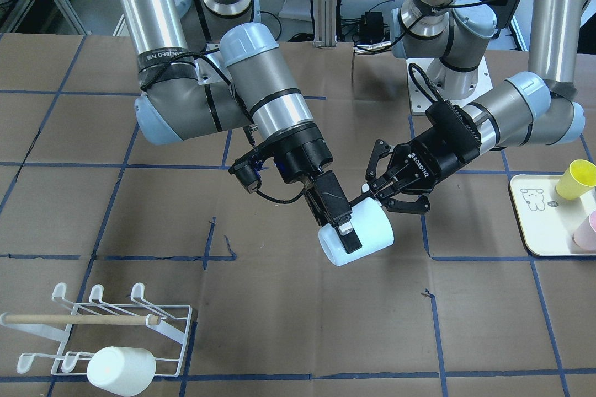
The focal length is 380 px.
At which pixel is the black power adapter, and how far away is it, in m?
(374, 28), 2.210 m
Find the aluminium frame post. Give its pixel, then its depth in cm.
(325, 11), 109.3 cm
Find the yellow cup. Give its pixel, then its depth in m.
(580, 177), 0.935 m
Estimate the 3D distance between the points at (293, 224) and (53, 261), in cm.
51.5
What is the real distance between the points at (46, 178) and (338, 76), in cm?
79.0
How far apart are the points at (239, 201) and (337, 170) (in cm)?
24.9
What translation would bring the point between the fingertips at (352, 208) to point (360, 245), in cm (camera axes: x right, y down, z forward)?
1.0, 4.6, -5.2
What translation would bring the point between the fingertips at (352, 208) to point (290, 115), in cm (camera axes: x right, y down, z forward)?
-8.0, -12.1, -5.0
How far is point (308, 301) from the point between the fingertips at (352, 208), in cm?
33.8
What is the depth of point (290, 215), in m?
0.904
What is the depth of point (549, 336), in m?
0.793
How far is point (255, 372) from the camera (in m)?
0.733
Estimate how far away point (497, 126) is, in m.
0.544
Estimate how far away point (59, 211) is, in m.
0.879
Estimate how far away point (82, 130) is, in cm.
99.4
